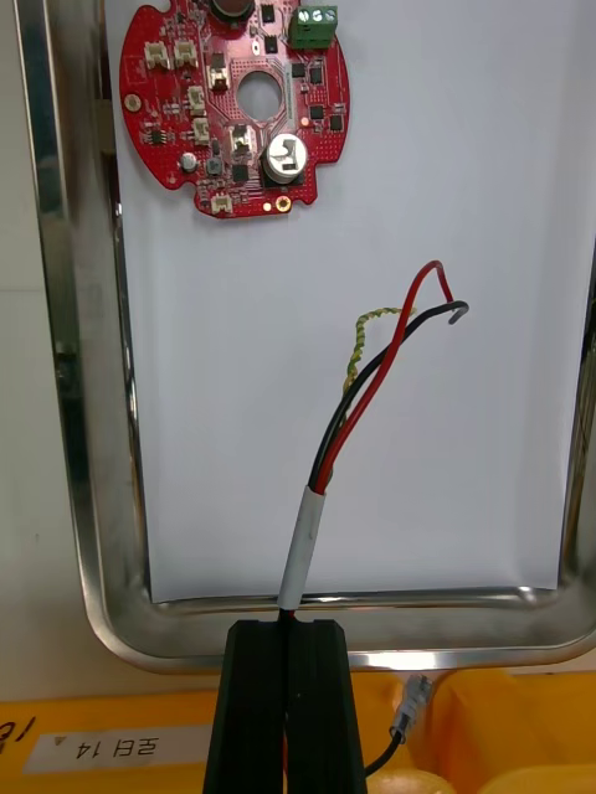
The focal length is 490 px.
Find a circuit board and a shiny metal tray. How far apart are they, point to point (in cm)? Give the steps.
Circuit board: pixel (179, 83), depth ≈ 18.8 cm
Shiny metal tray: pixel (65, 62), depth ≈ 17.6 cm
Gap in the image plane ≈ 3.9 cm
Depth gap = 18.8 − 17.6 = 1.2 cm
Total distance = √(gap in the image plane² + depth gap²) = √(3.9² + 1.2²) = 4.1 cm
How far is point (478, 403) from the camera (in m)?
0.234
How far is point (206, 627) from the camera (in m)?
0.242
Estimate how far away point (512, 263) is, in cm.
21.9
